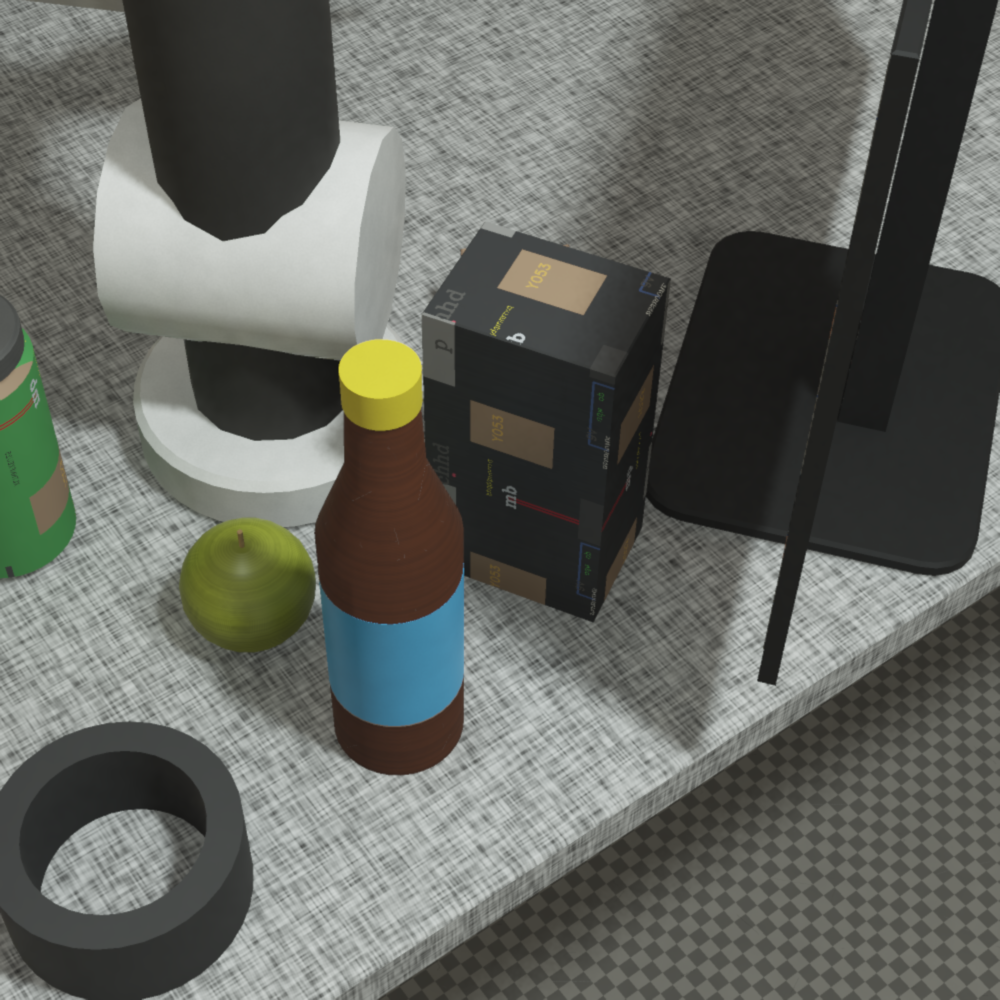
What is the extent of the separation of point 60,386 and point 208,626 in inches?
8.32

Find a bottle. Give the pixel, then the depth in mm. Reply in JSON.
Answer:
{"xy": [391, 574], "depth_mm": 704}

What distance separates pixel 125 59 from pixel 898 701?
96.6 cm

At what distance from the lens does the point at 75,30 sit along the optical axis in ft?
3.840

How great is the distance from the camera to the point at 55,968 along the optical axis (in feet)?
2.384

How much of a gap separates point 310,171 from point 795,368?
0.313 m

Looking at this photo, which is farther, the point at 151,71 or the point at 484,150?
the point at 484,150

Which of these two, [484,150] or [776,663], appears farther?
[484,150]

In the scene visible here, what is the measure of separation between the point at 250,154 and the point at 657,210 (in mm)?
367

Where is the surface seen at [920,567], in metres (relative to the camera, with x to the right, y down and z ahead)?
(0.206, 0.033, 0.884)

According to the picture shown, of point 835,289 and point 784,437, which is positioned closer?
point 784,437

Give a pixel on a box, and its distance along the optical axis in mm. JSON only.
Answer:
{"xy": [544, 411], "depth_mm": 772}

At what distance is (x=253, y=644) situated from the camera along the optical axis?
82.8 cm

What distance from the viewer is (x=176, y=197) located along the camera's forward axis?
0.787m

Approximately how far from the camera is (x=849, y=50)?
3.831 ft

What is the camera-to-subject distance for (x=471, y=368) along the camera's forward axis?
2.533 feet

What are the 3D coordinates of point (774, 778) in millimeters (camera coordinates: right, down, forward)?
(253, 257, 1665)

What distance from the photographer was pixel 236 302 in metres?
0.806

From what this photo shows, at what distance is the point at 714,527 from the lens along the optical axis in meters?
0.905
